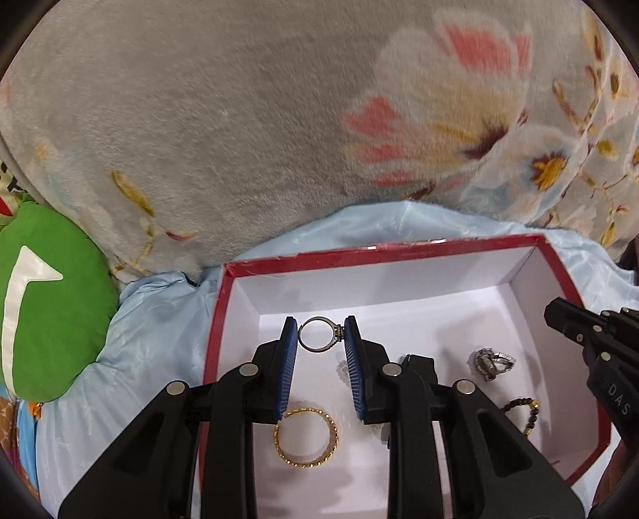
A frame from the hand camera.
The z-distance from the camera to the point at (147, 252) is 27.3 cm.
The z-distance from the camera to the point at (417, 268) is 21.1 cm.
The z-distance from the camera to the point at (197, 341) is 23.4 cm.
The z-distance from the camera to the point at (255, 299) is 23.5 cm.
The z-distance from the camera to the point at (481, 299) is 24.2 cm.
